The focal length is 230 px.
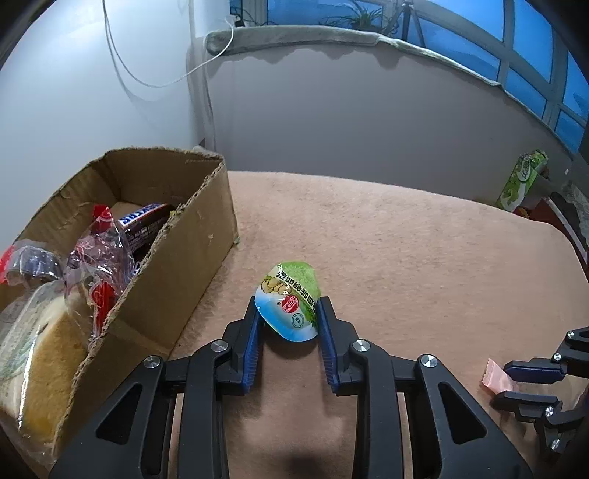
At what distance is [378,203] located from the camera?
19.1 centimetres

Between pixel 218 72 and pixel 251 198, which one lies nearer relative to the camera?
pixel 251 198

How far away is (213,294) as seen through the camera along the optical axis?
0.441ft

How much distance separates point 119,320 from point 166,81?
51.5 cm

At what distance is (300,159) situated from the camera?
63.4cm

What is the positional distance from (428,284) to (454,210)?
0.112 m

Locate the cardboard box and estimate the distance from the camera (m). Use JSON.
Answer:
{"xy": [190, 258], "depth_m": 0.105}

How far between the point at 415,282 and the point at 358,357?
0.093 m

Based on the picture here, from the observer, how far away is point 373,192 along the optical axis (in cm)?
20.2

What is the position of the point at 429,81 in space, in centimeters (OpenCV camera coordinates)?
(36.4, -42.7, 38.9)

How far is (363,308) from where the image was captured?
130mm

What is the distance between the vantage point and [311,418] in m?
0.089

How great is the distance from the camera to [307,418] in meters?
0.089

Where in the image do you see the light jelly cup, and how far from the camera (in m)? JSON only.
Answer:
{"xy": [291, 303], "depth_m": 0.107}

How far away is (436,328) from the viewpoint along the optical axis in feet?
0.387

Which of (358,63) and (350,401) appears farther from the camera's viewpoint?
(358,63)

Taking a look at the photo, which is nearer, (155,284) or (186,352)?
(155,284)

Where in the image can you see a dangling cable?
(122, 63)

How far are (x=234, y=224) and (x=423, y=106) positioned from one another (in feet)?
2.012

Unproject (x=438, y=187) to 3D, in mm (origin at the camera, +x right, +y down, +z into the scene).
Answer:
(507, -196, 635)
